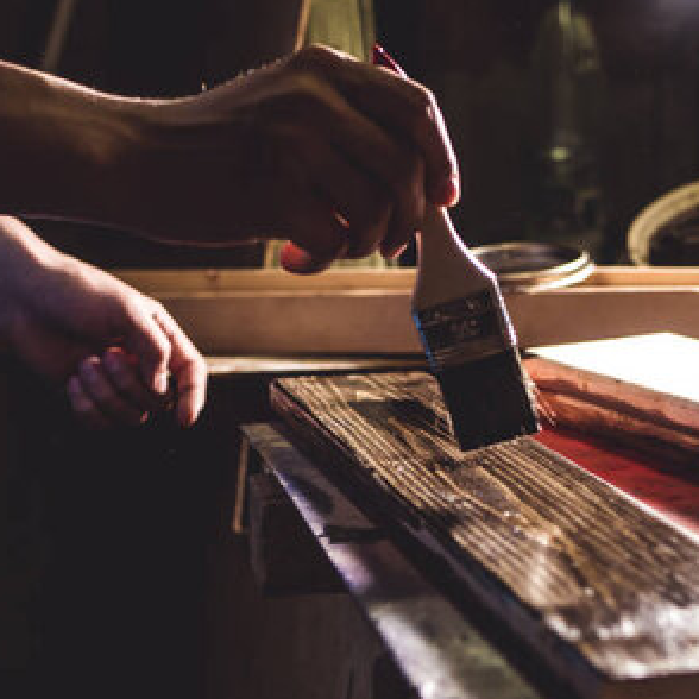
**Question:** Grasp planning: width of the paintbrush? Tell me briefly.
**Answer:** Just about 44 millimeters.

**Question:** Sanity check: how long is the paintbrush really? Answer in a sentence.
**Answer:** It's 200 millimeters long.

